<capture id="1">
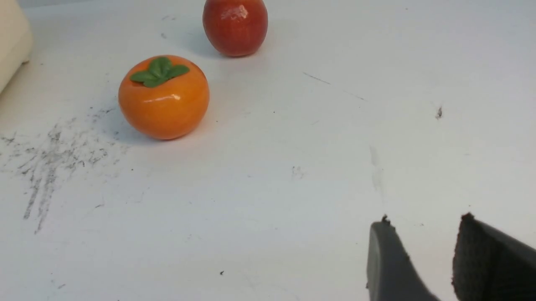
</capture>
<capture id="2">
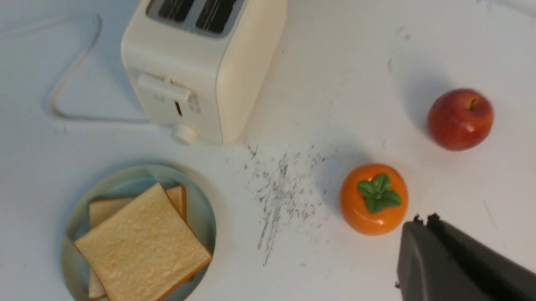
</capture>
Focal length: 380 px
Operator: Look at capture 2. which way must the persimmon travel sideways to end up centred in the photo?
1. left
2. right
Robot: 1
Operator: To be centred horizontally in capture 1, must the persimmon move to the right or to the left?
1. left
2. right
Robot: 2
